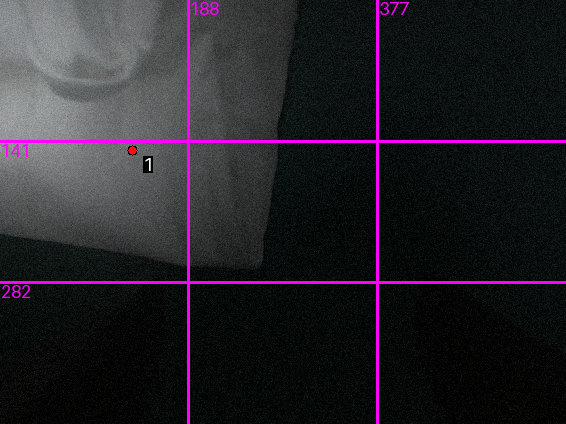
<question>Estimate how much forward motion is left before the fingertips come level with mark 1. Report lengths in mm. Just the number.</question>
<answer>84</answer>
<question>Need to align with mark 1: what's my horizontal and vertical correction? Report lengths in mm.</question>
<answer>left 68, then up 22</answer>
